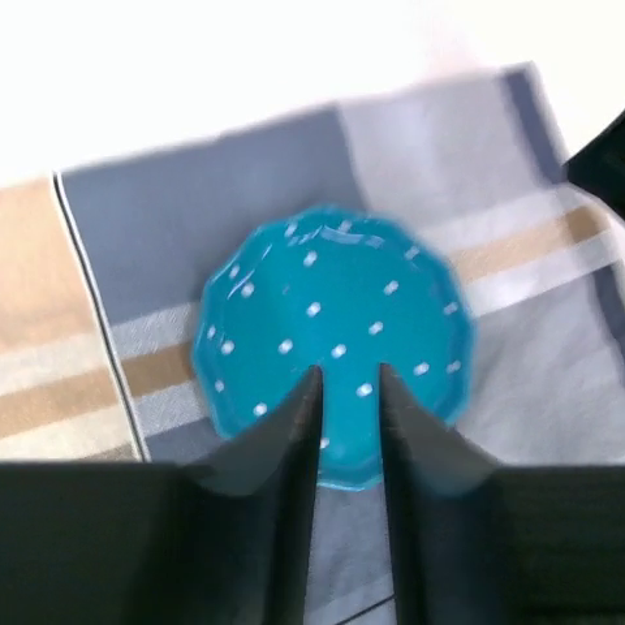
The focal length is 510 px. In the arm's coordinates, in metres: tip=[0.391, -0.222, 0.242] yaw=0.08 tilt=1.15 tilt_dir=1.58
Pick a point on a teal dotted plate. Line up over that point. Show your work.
Teal dotted plate: pixel (328, 287)
Going straight down, the gripper lands at: (300, 419)
Gap right in the picture ≈ 0.019 m
Gap up in the picture ≈ 0.094 m
Picture right, in the arm's axes = (cos(yaw), sin(yaw)) = (cos(0.08), sin(0.08)) = (0.997, 0.080)
Picture up, in the arm's axes = (-sin(yaw), cos(yaw)) = (-0.080, 0.997)
Move = gap right × picture right + gap up × picture up = 0.019 × (0.997, 0.080) + 0.094 × (-0.080, 0.997) = (0.011, 0.095) m
Goal = tip + move = (0.391, -0.222) + (0.011, 0.095) = (0.402, -0.127) m
Distance to move = √(0.011² + 0.095²) = 0.096 m
Lined up already (within 0.02 m)? 0.096 ≥ 0.02, so no
